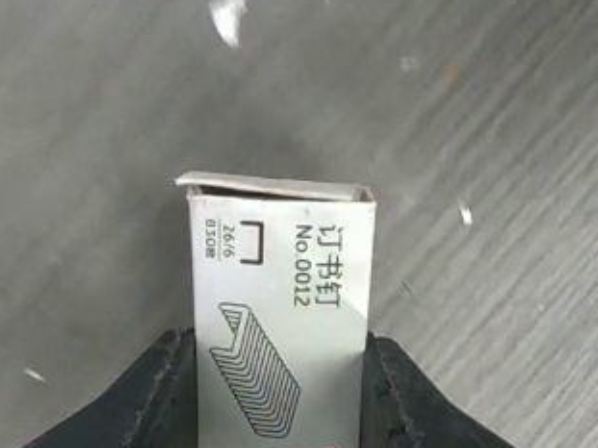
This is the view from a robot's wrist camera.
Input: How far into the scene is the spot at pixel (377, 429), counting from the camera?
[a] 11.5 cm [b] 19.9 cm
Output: [a]
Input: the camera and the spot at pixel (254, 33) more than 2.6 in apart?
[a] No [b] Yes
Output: [b]
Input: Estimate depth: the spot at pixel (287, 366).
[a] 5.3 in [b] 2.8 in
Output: [a]
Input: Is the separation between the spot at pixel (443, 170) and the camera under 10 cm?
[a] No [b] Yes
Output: [a]
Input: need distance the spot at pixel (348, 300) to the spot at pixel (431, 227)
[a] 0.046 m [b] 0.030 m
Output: [a]
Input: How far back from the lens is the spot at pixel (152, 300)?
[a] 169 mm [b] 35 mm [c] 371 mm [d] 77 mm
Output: [a]
